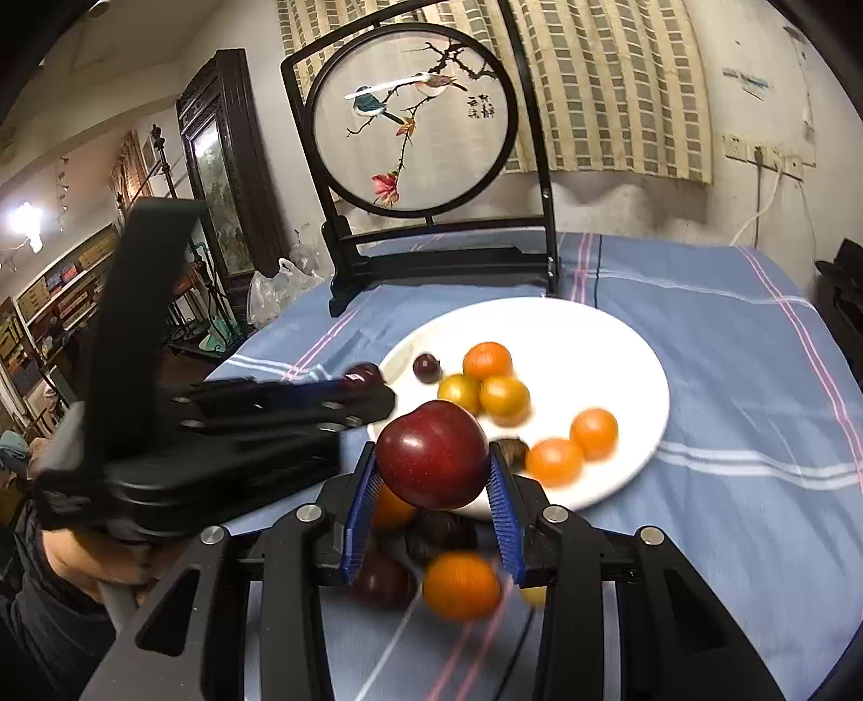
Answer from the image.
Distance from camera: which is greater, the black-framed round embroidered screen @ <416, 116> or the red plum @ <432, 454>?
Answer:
The black-framed round embroidered screen is more distant.
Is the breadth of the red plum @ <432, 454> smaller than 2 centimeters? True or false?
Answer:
False
